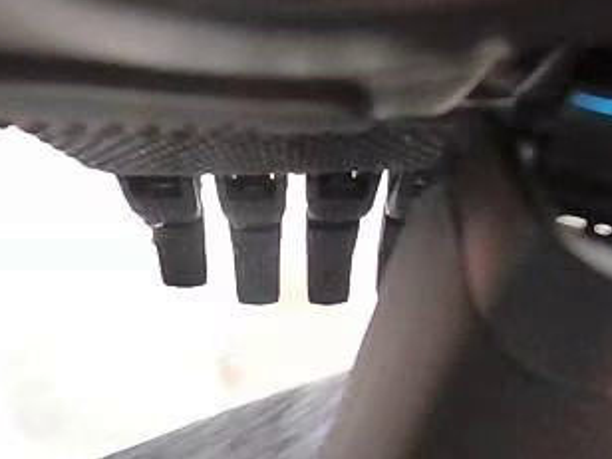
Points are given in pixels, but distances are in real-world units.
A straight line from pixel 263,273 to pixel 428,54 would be twelve centimetres long.
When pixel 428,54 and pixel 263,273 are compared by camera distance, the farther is pixel 263,273.
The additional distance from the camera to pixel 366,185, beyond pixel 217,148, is six centimetres.
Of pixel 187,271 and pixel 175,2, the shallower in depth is pixel 175,2.
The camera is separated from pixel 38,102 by six centimetres.
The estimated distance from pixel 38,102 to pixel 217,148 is two centimetres.
